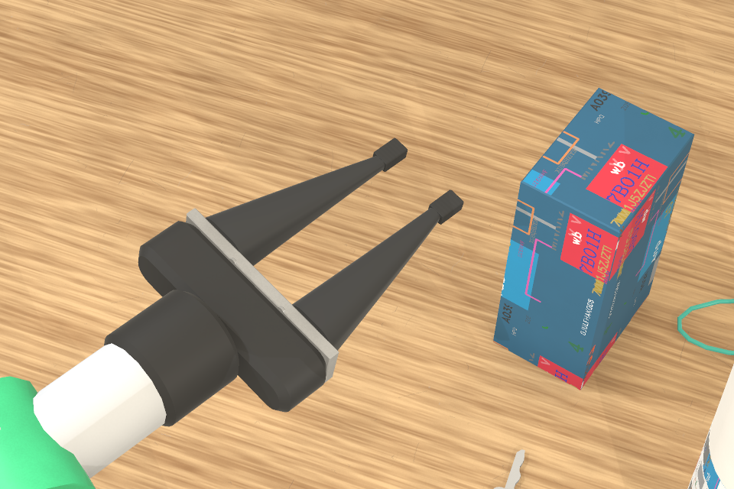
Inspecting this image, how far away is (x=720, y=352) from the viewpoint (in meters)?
1.077

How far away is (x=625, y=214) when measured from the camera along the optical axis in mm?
944

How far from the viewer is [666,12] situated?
1272 mm

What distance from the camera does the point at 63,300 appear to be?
1.083 metres

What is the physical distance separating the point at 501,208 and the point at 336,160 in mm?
117

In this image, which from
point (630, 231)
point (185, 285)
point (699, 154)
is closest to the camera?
point (185, 285)

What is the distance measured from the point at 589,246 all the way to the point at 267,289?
9.20 inches

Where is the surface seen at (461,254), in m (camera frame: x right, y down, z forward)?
(0.062, 0.007, 1.120)

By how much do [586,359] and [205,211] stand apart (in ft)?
0.903

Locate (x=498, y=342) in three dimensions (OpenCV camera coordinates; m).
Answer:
(0.082, 0.062, 1.073)

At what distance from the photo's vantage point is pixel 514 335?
1.058m

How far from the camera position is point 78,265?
110.1 cm

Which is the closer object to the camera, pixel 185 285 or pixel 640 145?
pixel 185 285

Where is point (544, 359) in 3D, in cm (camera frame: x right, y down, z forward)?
(10.9, 7.1, 105.6)

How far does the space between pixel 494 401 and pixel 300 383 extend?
29.3 centimetres

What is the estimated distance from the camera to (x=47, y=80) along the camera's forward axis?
3.942 feet

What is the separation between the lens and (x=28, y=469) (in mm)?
714

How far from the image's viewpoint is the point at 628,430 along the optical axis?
40.93 inches

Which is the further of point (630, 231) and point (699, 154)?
point (699, 154)

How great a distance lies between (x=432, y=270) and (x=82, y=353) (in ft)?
0.755

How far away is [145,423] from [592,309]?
13.02 inches

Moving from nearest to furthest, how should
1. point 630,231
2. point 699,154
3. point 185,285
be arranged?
point 185,285, point 630,231, point 699,154
